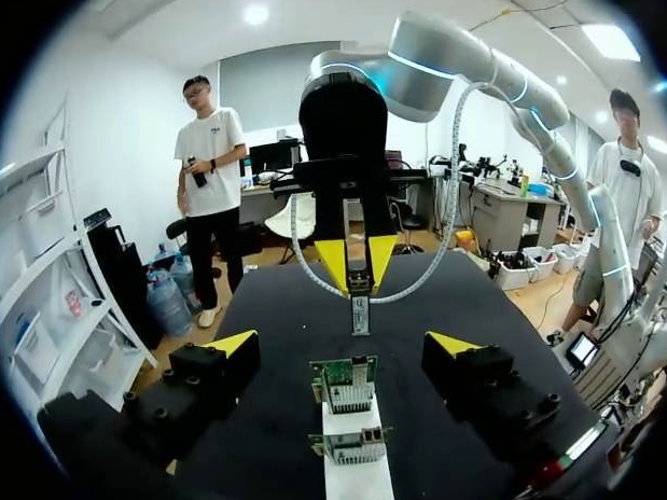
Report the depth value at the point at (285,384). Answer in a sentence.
The point at (285,384) sits 0.317 m from the camera.
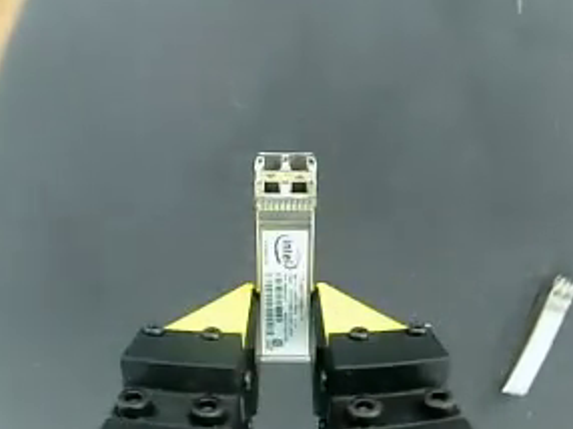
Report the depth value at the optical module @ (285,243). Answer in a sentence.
The optical module @ (285,243) sits 0.111 m from the camera.
